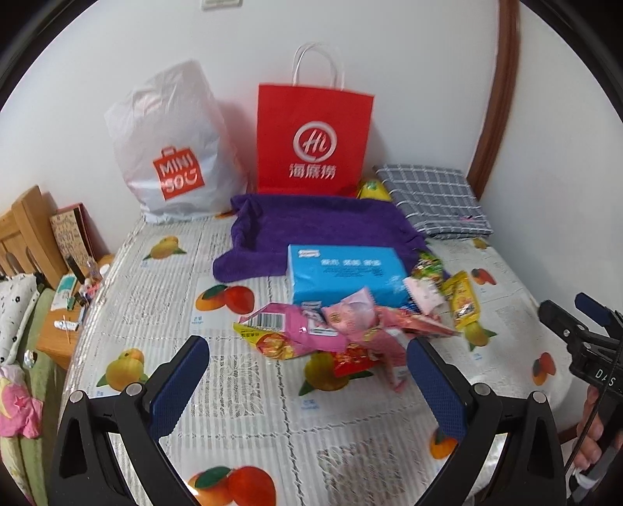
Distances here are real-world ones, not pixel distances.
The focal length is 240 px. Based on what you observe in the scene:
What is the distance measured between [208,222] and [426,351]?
0.459 m

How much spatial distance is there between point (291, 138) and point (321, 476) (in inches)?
20.17

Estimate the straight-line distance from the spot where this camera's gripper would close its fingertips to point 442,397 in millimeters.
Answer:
81

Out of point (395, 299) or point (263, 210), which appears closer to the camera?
point (395, 299)

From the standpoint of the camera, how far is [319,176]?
47.6 centimetres

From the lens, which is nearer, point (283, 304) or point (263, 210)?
point (283, 304)

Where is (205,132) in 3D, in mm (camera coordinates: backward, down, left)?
(-337, -236, 175)

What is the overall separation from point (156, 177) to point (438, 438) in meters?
0.597

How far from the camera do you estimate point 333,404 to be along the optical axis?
8.59 inches

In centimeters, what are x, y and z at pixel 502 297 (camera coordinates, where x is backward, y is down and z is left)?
(-36.4, 5.5, -39.9)

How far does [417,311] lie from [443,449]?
7.18 inches

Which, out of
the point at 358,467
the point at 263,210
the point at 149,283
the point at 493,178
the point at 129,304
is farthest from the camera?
the point at 493,178

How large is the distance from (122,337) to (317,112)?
0.489m

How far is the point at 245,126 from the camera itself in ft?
1.523

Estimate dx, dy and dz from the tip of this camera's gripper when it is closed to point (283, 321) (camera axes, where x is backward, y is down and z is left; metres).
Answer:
(-0.086, 0.013, 0.021)

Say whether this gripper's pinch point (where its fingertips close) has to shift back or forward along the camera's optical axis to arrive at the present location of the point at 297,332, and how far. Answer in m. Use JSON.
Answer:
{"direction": "forward", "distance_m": 0.085}

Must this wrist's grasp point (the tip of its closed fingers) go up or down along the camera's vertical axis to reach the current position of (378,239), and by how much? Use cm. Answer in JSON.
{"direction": "up", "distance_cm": 9.6}

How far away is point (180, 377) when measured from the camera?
0.075 m

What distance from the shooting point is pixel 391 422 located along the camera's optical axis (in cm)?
20.4

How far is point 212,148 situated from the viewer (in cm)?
36.3

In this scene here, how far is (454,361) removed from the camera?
0.848ft

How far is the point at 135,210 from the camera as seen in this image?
537 millimetres

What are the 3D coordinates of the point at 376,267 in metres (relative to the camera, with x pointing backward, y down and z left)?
(-0.301, -0.004, -0.090)

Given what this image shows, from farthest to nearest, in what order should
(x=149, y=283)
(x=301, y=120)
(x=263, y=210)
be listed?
1. (x=263, y=210)
2. (x=301, y=120)
3. (x=149, y=283)

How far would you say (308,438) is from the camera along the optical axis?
0.623 feet

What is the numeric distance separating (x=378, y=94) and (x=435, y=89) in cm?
18.2
